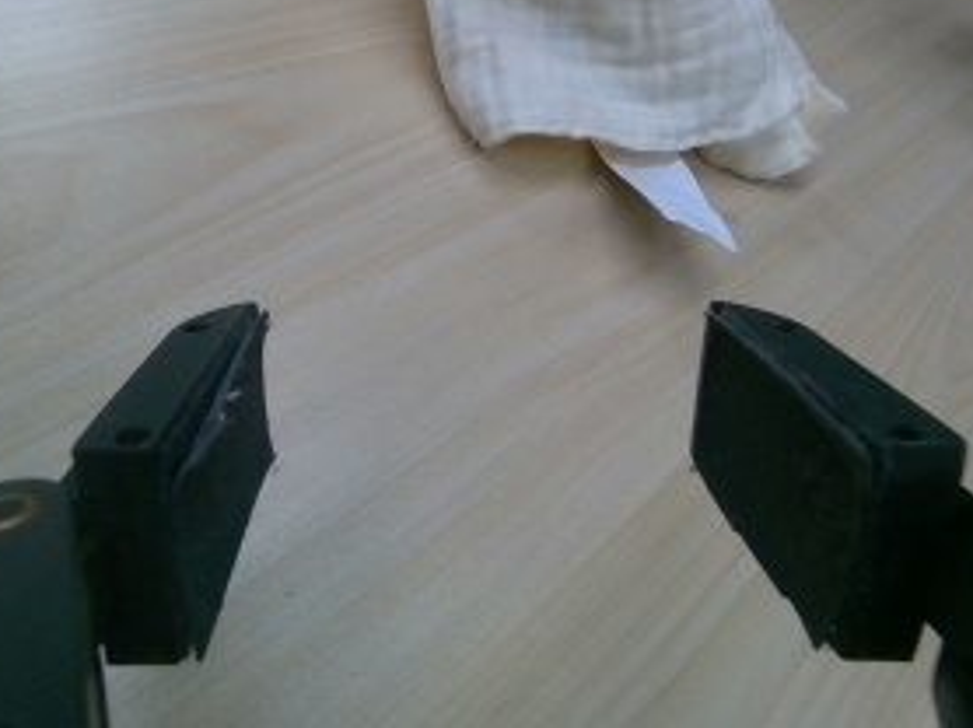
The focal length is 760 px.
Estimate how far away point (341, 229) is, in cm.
19.8
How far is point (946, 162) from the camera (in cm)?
31.8
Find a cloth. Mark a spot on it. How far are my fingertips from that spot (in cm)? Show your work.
Where the fingertips would meet: pixel (474, 358), depth ≈ 11.4 cm
Cloth: pixel (614, 22), depth ≈ 24.2 cm
Forward = object depth - fingertip depth = 24.2 - 11.4 = 12.8 cm
Right of the fingertips ≈ 5.6 cm
Down from the fingertips ≈ -9.9 cm
Distance = sqrt(forward^2 + right^2 + down^2) = sqrt(12.8^2 + 5.6^2 + (-9.9)^2) = 17.1 cm
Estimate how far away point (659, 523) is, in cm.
17.6
